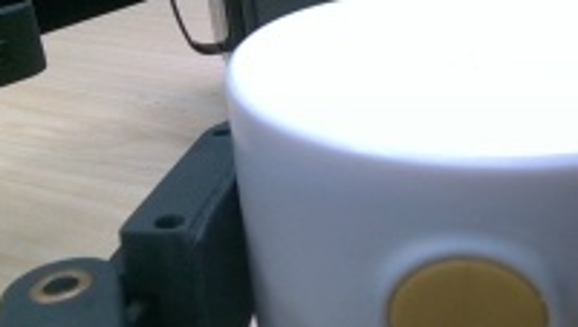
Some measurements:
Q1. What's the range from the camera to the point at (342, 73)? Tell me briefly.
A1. The point at (342, 73) appears at a camera distance of 7.1 cm.

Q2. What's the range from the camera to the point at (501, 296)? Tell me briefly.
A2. The point at (501, 296) appears at a camera distance of 5.9 cm.

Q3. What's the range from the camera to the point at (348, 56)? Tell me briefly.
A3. The point at (348, 56) appears at a camera distance of 7.5 cm.

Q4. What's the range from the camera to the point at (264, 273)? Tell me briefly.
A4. The point at (264, 273) appears at a camera distance of 7.8 cm.

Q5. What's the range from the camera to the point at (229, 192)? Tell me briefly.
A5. The point at (229, 192) appears at a camera distance of 8.4 cm.

